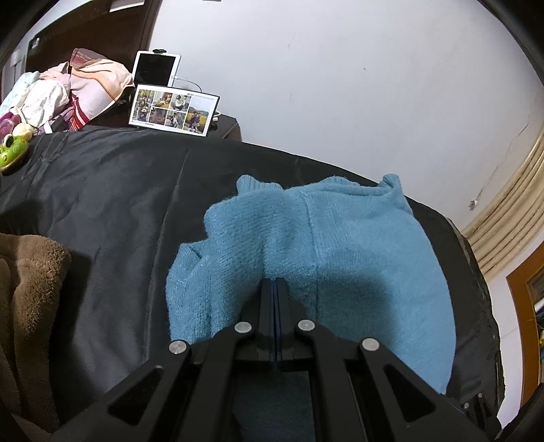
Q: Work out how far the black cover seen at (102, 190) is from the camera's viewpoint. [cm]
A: It's roughly 14.7 centimetres from the lens.
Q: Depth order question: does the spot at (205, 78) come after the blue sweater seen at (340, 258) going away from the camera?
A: yes
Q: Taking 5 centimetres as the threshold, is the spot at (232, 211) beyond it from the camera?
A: yes
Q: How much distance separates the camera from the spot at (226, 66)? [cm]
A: Roughly 59.1 centimetres from the viewpoint.
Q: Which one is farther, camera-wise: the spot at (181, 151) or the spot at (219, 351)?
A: the spot at (181, 151)
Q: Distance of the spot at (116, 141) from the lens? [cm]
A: The depth is 18.8 centimetres.
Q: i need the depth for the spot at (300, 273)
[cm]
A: The spot at (300, 273) sits about 11.5 centimetres away.
